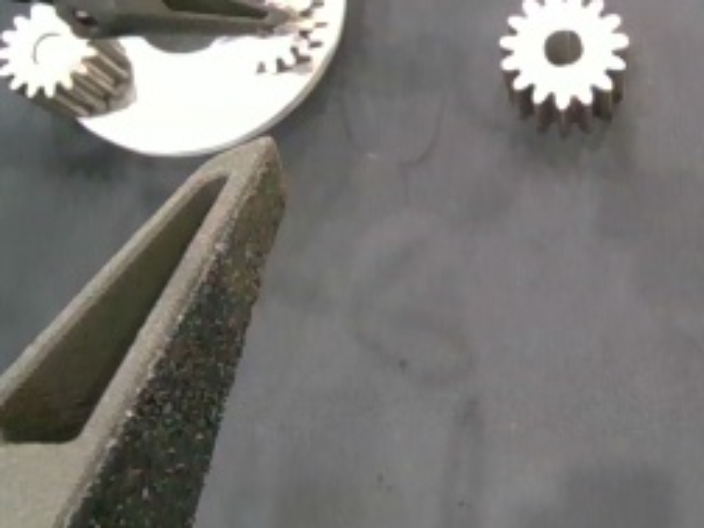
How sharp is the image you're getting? Rather soft and slightly blurry.
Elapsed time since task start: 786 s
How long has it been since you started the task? It has been 786 seconds since the task started.
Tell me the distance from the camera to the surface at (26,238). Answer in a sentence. The depth is 41.9 centimeters.
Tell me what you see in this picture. I see my gripper's fingers over a dark grey surface, with a toothed gear on its own at the upper right and more gears on a pale round plate at the upper left.
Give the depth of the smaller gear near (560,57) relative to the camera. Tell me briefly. Depth: 35.4 centimeters.
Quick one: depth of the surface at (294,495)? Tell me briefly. Around 36.7 centimeters.
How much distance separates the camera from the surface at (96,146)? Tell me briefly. Maybe 42.0 centimeters.
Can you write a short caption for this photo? Metal gears and a white disc lie on a dark surface near a gripper's fingers.
